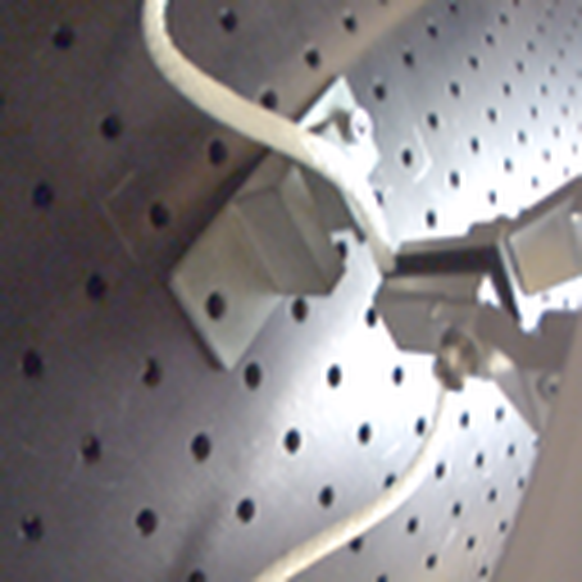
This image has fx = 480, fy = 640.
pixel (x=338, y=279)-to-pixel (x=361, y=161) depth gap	0.039 metres
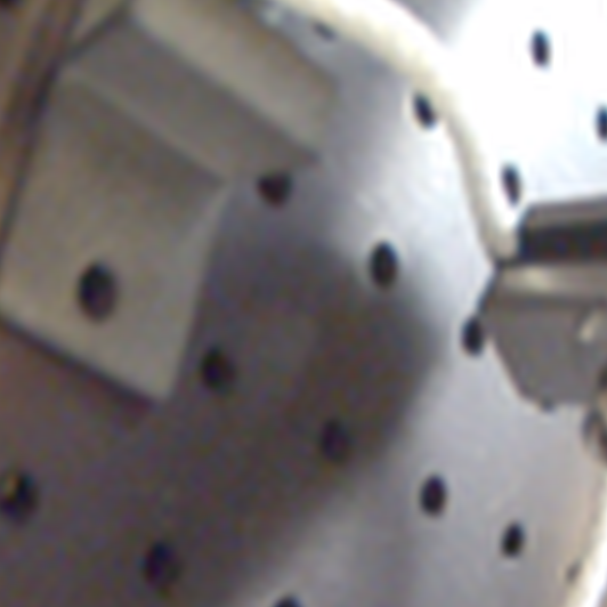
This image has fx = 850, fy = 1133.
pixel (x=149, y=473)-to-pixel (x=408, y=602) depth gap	0.029 metres
